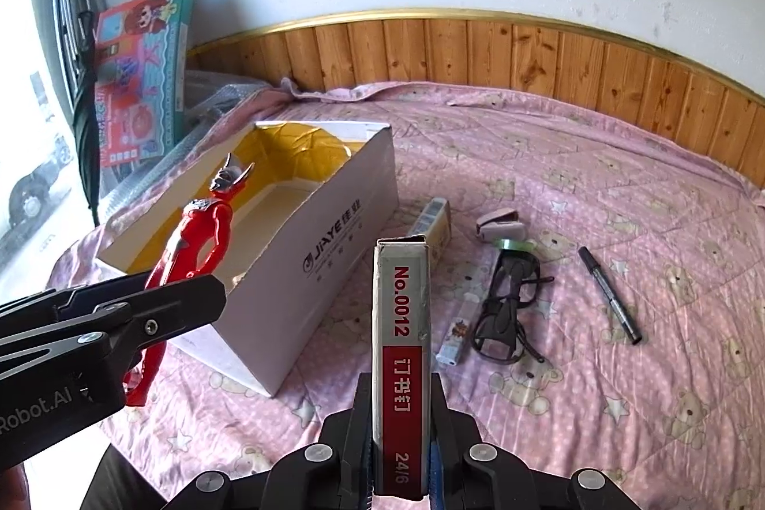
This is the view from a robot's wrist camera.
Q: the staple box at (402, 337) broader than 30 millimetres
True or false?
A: False
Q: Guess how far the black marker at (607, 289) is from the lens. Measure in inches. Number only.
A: 13.3
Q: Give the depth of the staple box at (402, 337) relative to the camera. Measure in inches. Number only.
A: 3.5
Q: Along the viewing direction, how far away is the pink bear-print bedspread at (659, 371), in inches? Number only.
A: 10.9
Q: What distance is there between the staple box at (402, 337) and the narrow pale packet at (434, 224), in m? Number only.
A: 0.292
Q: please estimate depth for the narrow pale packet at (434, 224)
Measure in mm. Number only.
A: 367
